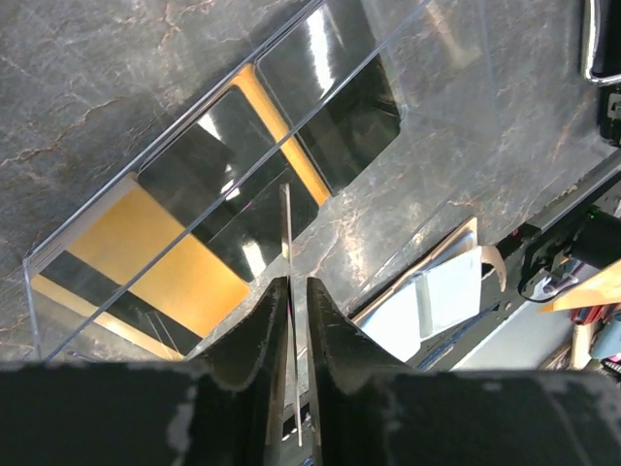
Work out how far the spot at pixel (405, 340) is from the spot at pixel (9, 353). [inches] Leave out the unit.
11.1
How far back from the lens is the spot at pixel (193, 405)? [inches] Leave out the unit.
1.3
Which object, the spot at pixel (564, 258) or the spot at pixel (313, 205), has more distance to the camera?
spot at pixel (564, 258)
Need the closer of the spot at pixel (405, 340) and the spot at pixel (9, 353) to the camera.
spot at pixel (9, 353)
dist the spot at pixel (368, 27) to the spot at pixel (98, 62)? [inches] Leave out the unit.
5.0
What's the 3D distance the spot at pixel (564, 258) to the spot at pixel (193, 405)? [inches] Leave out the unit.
22.6
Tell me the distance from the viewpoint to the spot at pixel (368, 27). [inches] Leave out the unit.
8.2
